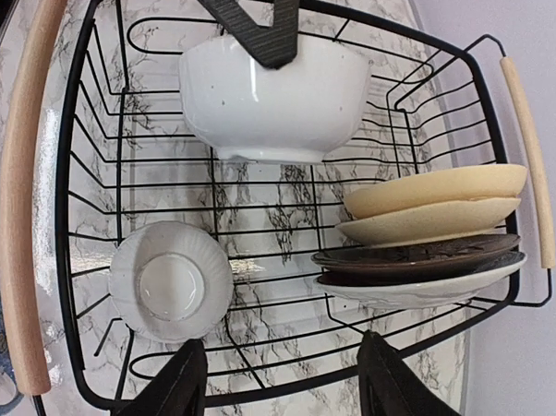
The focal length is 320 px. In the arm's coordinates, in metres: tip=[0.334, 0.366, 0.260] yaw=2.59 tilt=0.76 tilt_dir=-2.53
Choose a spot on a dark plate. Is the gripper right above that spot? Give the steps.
Dark plate: pixel (429, 261)
Where the gripper would land: (208, 299)
Offset right in the image ≈ 0.131 m
Offset up in the image ≈ 0.027 m
Image right, in the arm's axes = (cos(yaw), sin(yaw)) = (cos(2.59), sin(2.59)) = (-0.852, 0.524)
Image up, in the arm's axes = (-sin(yaw), cos(yaw)) = (-0.524, -0.852)
Move = offset right × image right + offset up × image up = 0.131 × (-0.852, 0.524) + 0.027 × (-0.524, -0.852) = (-0.126, 0.046) m
New position = tip + move = (0.334, 0.366) + (-0.126, 0.046) = (0.208, 0.412) m
Distance to move = √((-0.126)² + 0.046²) = 0.134 m
Lined up (within 0.02 m)? 0.134 ≥ 0.02, so no
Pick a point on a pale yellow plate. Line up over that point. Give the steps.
Pale yellow plate: pixel (451, 219)
Where the gripper would land: (208, 299)
Offset right in the image ≈ 0.164 m
Offset up in the image ≈ 0.058 m
Image right, in the arm's axes = (cos(yaw), sin(yaw)) = (cos(2.59), sin(2.59)) = (-0.852, 0.524)
Image up, in the arm's axes = (-sin(yaw), cos(yaw)) = (-0.524, -0.852)
Move = offset right × image right + offset up × image up = 0.164 × (-0.852, 0.524) + 0.058 × (-0.524, -0.852) = (-0.170, 0.037) m
New position = tip + move = (0.334, 0.366) + (-0.170, 0.037) = (0.164, 0.403) m
Distance to move = √((-0.170)² + 0.037²) = 0.174 m
Lined up to begin with (within 0.02 m)? 0.174 ≥ 0.02, so no
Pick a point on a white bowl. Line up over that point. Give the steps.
White bowl: pixel (290, 113)
Where the gripper would land: (208, 299)
Offset right in the image ≈ 0.011 m
Offset up in the image ≈ 0.091 m
Image right, in the arm's axes = (cos(yaw), sin(yaw)) = (cos(2.59), sin(2.59)) = (-0.852, 0.524)
Image up, in the arm's axes = (-sin(yaw), cos(yaw)) = (-0.524, -0.852)
Move = offset right × image right + offset up × image up = 0.011 × (-0.852, 0.524) + 0.091 × (-0.524, -0.852) = (-0.057, -0.072) m
New position = tip + move = (0.334, 0.366) + (-0.057, -0.072) = (0.277, 0.294) m
Distance to move = √((-0.057)² + (-0.072)²) = 0.092 m
Lined up to begin with (within 0.02 m)? 0.092 ≥ 0.02, so no
